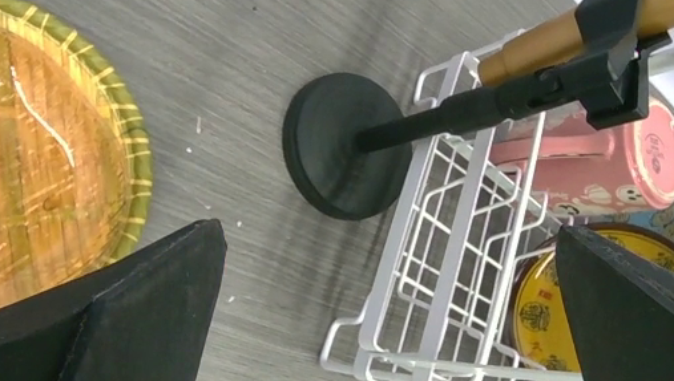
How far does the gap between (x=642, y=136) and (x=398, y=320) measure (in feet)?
0.735

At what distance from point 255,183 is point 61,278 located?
0.129 metres

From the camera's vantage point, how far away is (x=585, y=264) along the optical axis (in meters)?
0.120

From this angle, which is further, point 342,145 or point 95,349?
point 342,145

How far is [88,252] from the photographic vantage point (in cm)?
30.9

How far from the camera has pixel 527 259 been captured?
1.463 ft

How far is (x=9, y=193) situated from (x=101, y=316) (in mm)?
242

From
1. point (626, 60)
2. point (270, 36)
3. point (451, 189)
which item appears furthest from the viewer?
point (451, 189)

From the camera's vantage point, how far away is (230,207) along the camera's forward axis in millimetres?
375

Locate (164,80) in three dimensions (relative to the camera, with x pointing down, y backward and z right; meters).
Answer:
(-0.068, -0.360, -0.104)

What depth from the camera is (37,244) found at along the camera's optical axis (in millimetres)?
301

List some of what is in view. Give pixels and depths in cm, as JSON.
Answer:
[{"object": "black round-based stand", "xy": [346, 154], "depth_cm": 41.2}]

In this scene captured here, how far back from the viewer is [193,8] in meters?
0.377

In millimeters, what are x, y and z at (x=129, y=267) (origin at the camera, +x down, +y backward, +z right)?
(14, -109, -37)

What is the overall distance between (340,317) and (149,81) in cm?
20.0

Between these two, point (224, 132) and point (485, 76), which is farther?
point (224, 132)

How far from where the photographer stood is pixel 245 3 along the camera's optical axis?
0.398 m

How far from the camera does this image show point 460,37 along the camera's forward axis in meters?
0.527
